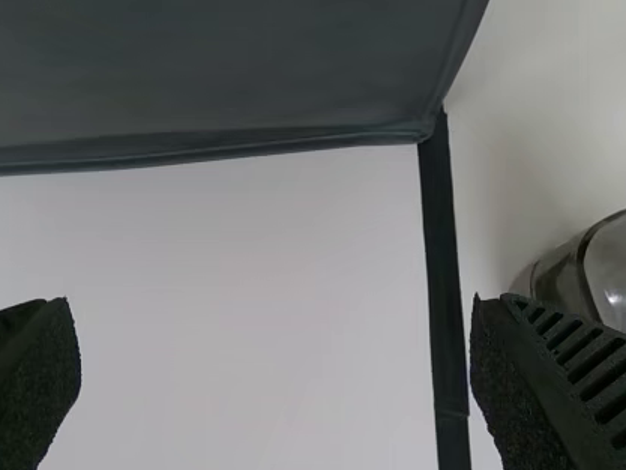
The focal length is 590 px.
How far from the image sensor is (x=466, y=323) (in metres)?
0.33

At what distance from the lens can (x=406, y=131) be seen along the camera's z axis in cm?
34.9

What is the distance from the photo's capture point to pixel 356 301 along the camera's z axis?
0.34 metres

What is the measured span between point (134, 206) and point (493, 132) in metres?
0.22

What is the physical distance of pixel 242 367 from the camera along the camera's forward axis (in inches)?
13.06

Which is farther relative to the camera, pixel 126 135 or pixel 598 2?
pixel 598 2

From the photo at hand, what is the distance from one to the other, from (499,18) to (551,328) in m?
0.32

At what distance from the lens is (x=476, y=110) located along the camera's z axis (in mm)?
360

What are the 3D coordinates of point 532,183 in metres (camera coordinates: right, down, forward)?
(0.129, -0.030, 0.349)

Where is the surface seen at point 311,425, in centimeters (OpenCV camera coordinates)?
(-0.1, 10.7, 32.4)

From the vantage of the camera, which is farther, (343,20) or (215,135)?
(215,135)

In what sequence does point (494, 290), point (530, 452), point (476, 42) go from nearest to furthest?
point (530, 452) → point (494, 290) → point (476, 42)

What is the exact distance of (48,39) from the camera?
21.2 cm

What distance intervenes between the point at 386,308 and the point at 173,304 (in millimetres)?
123

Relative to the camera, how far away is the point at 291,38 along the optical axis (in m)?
0.23

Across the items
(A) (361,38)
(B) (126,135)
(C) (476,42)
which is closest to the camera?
(A) (361,38)

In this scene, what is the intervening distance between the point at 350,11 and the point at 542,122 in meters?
0.19

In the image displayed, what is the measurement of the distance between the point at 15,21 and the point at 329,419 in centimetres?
24.0

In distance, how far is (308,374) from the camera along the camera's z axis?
33.0 cm

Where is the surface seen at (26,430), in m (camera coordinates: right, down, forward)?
(-0.046, 0.031, 0.093)

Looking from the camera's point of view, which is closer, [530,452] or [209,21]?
[530,452]

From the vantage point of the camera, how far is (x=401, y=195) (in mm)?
350

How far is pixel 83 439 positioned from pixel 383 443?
169mm
